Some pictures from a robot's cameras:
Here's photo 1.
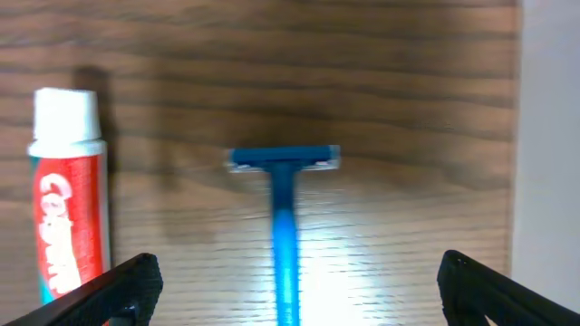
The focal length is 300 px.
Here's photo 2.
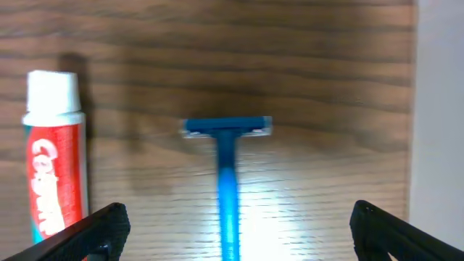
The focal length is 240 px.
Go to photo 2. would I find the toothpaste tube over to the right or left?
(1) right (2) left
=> (2)
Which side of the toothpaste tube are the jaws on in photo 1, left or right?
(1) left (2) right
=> (2)
